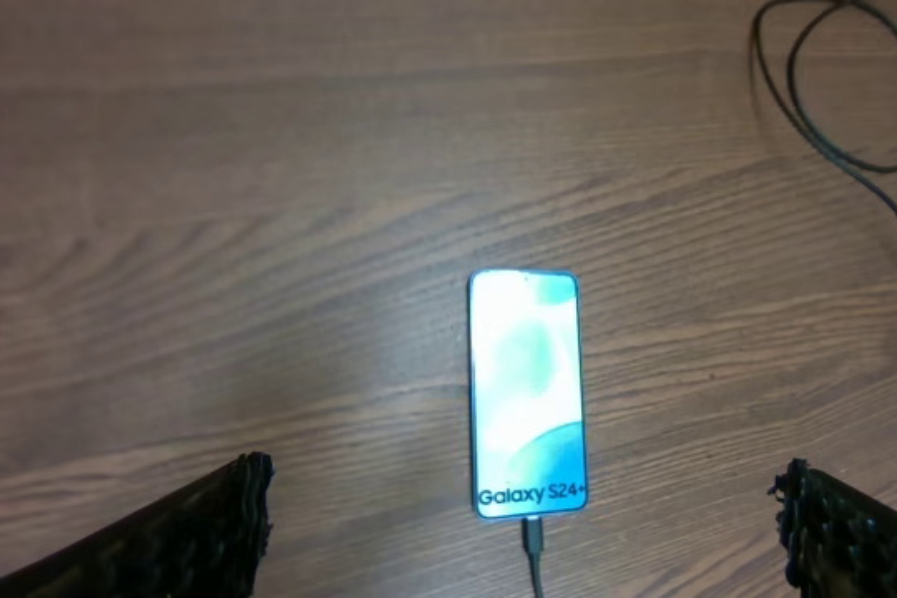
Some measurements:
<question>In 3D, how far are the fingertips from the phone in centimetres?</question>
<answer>Something like 25.8 centimeters.</answer>
